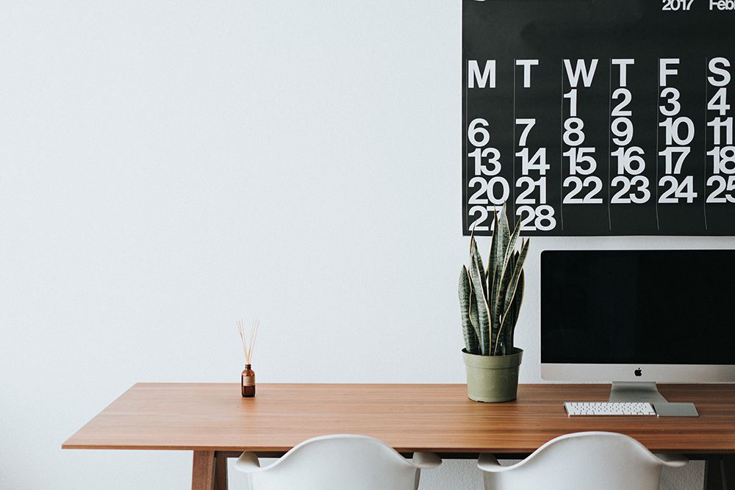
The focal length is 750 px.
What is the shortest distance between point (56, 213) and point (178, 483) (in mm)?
1076

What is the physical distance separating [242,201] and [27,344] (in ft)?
3.12

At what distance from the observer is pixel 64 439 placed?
2.77m

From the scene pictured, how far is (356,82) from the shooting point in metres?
2.65

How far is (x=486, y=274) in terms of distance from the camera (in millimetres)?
2307

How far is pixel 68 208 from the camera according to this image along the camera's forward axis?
8.92 feet

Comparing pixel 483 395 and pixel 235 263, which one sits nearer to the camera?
pixel 483 395

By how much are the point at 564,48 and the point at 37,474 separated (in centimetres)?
243

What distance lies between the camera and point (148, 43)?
2674 millimetres

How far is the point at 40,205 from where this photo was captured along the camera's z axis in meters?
2.72

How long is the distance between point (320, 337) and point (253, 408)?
1.63 feet

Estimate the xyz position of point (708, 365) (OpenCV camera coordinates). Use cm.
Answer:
(101, 36, 225)

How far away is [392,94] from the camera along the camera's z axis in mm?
2645

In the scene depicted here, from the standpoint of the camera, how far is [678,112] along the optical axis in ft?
8.36

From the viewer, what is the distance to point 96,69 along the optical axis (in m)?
2.69

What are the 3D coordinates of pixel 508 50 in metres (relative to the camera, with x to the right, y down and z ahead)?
(0.48, -0.67, 2.58)

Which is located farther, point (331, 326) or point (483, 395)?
point (331, 326)

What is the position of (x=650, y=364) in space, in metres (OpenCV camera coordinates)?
(0.85, 0.36, 2.26)

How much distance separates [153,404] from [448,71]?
1473 millimetres

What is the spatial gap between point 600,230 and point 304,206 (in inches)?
40.5

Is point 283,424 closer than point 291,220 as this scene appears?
Yes
